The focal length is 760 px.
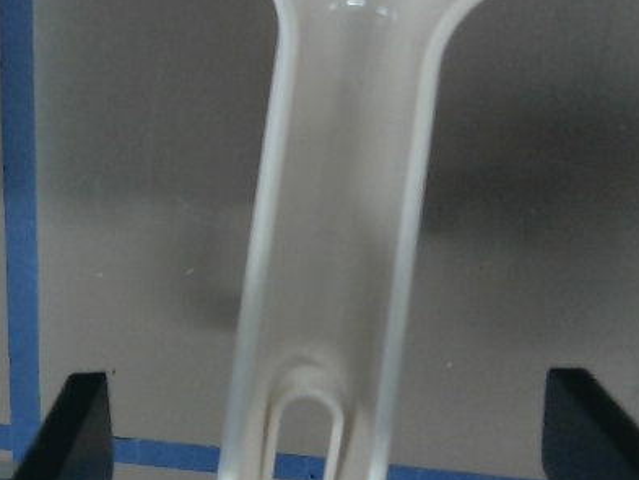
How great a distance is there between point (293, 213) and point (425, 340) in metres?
0.078

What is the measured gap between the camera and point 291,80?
0.554ft

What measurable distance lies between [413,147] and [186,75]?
0.074 metres

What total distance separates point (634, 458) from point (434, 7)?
0.319 ft

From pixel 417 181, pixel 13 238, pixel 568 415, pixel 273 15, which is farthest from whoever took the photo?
pixel 13 238

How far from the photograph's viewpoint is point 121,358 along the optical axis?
23.6cm

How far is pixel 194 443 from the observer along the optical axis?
0.246m

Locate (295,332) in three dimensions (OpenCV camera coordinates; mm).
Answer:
(-6, 22, 182)

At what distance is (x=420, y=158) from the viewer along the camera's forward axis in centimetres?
16.9

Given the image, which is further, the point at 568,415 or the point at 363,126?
the point at 363,126

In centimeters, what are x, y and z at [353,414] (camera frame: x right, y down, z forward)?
(0.8, 4.1, 18.4)

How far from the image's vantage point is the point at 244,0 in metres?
0.201

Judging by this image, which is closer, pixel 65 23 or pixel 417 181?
pixel 417 181

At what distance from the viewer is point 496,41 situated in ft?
0.672

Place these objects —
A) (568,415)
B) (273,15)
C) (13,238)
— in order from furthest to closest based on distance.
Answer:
(13,238), (273,15), (568,415)

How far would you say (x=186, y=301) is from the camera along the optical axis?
0.230 m

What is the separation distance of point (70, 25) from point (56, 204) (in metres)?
0.052

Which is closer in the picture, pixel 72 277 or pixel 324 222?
pixel 324 222

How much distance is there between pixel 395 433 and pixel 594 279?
76mm

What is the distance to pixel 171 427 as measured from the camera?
9.60 inches

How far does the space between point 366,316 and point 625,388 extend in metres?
0.104

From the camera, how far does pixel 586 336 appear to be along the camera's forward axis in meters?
0.233

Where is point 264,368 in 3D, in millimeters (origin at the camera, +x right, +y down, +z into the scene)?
(-13, 31, 183)
